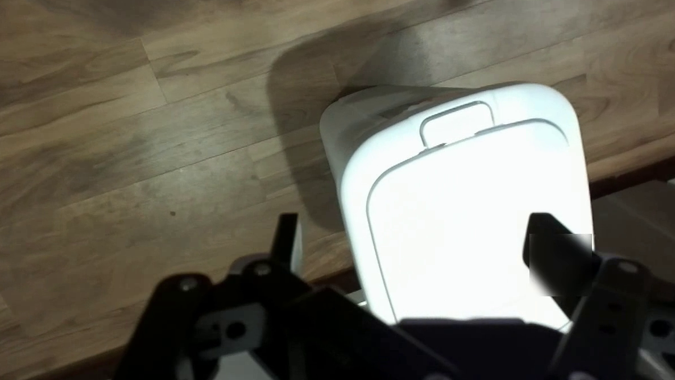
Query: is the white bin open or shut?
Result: It looks shut, with its top covered.
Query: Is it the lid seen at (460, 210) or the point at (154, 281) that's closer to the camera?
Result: lid seen at (460, 210)
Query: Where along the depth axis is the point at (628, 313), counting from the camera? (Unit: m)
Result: 0.091
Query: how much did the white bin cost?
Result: Can't tell from the photo.
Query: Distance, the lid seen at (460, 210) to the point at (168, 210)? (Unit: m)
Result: 0.789
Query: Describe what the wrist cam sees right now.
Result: The camera looks down at a white plastic bin with rounded corners, standing on a wood-plank floor. Black gripper parts fill the bottom of the frame on both sides. The top of the bin is brightly lit and it casts a shadow on the floor.
